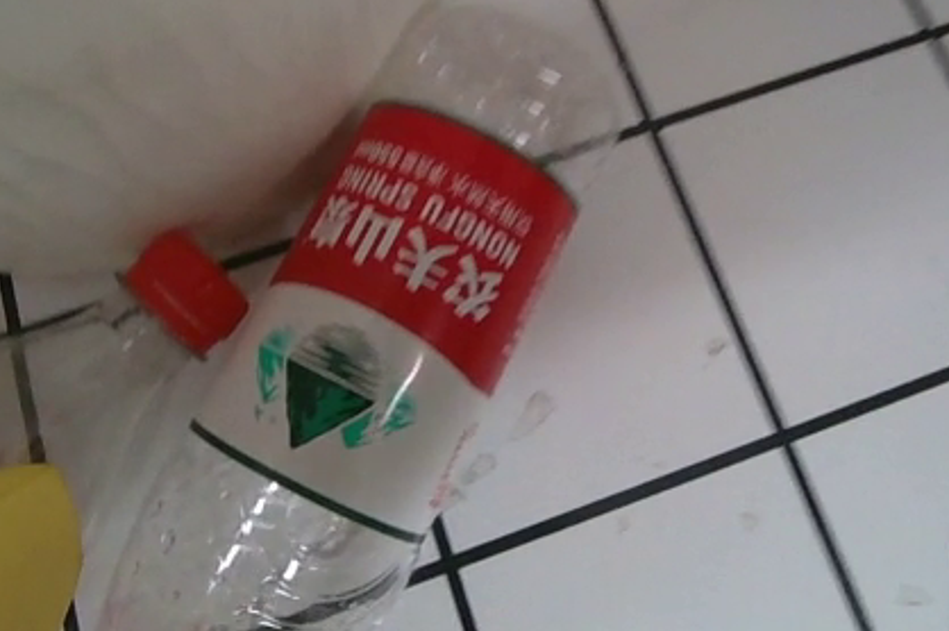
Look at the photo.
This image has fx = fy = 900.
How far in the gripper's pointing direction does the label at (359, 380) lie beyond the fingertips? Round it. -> 9 centimetres.
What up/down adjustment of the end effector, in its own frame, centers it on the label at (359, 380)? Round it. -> Down: 5 centimetres.
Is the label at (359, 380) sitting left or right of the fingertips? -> Left.
